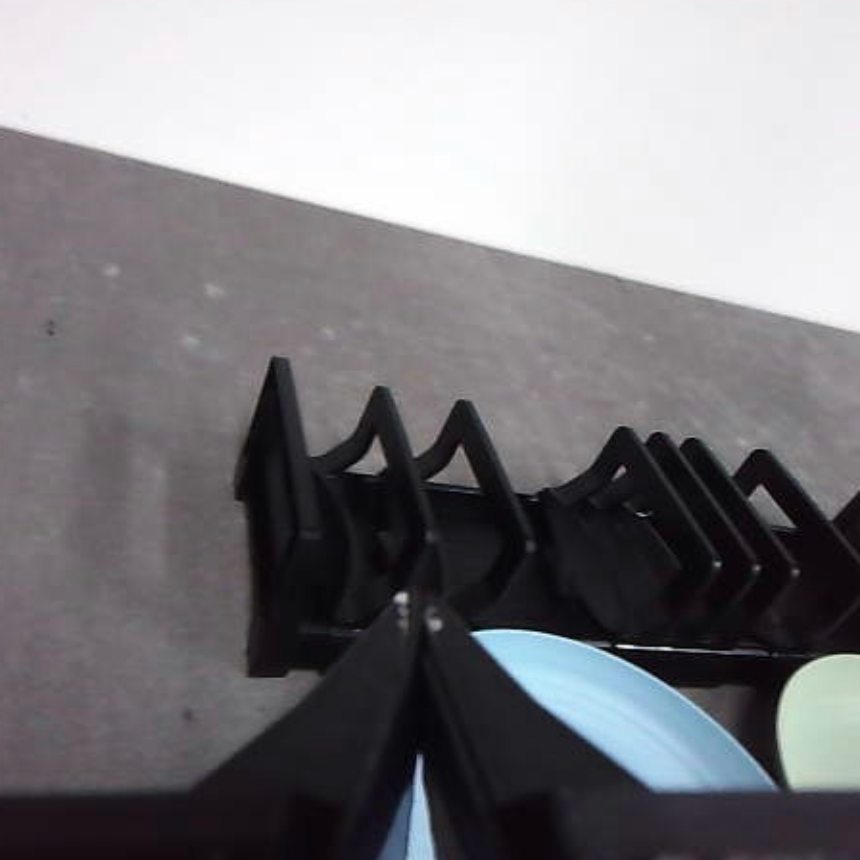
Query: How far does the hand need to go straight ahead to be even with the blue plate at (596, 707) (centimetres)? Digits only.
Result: 20.5
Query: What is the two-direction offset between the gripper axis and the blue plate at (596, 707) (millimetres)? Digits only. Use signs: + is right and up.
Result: (78, -169)
